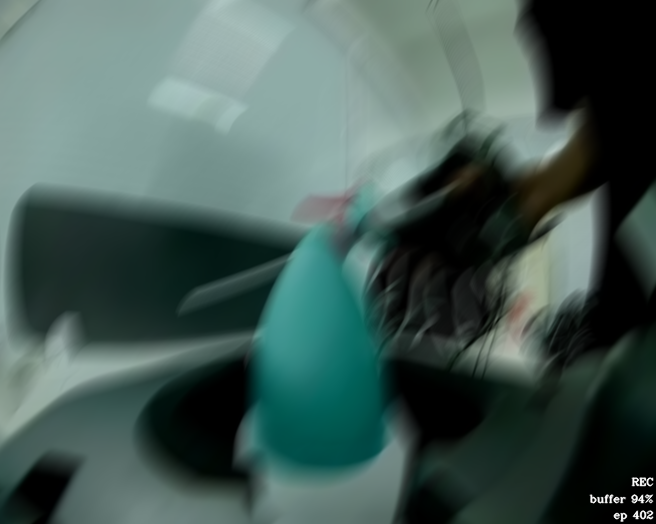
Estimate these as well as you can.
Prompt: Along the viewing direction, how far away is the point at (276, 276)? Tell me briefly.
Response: Depth: 17 in.

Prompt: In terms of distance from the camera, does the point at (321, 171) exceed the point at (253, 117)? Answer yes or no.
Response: yes

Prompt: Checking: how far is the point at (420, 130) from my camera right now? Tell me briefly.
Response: Somewhere near 67 in.

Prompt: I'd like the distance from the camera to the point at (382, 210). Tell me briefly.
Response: Looks like 6 in.

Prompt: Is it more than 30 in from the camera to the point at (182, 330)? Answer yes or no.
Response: no

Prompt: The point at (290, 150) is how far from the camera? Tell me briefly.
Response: The depth is 20 in.

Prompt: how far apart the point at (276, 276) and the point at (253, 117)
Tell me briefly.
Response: Straight line: 17 in.

